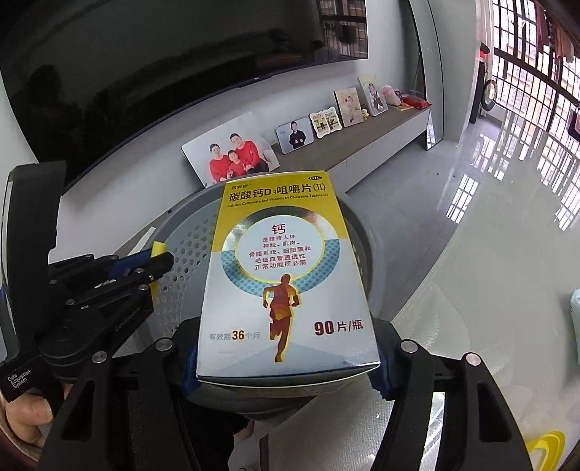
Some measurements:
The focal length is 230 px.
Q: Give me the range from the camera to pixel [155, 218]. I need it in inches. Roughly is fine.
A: 31 inches
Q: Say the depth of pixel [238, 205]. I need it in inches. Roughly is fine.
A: 5 inches
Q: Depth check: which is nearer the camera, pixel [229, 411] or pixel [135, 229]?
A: pixel [229, 411]
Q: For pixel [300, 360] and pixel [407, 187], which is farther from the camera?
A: pixel [407, 187]
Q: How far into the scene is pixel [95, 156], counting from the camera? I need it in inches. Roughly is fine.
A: 18 inches
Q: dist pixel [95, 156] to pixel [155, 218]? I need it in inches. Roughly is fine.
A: 14 inches
